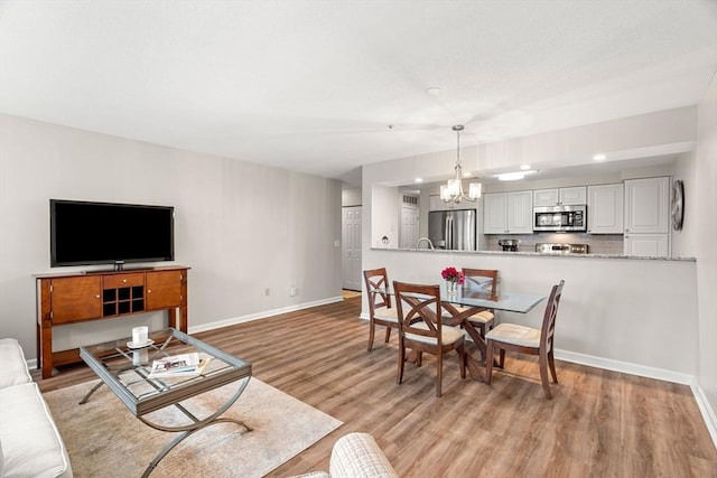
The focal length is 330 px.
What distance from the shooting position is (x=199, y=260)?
469 cm

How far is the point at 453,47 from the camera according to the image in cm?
207

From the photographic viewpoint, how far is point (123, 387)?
1.85 metres

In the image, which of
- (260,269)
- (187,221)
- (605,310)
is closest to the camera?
(605,310)

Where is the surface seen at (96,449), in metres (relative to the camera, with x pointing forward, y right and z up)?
(2.08, -1.63, -1.32)

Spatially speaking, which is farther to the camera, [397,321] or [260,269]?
[260,269]

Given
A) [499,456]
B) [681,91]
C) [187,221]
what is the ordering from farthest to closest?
1. [187,221]
2. [681,91]
3. [499,456]

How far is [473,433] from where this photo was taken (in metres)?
2.26

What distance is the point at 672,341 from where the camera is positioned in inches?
122

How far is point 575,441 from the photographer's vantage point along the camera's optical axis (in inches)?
85.8

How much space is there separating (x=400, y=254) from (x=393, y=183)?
116 centimetres

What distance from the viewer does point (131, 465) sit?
194 centimetres

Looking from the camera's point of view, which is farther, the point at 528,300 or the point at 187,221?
the point at 187,221

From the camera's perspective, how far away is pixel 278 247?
5746 mm

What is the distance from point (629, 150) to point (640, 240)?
8.67 feet

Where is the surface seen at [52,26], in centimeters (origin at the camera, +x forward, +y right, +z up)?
(186, -171, 119)

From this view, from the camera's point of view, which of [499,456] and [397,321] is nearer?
[499,456]

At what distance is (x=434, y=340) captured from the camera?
114 inches

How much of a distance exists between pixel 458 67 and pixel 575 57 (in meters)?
0.73

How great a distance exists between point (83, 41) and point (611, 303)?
4.83 meters

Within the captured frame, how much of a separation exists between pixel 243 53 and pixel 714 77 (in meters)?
3.30

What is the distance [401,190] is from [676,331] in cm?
485

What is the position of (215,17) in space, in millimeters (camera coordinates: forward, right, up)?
(1784, -764, 1187)
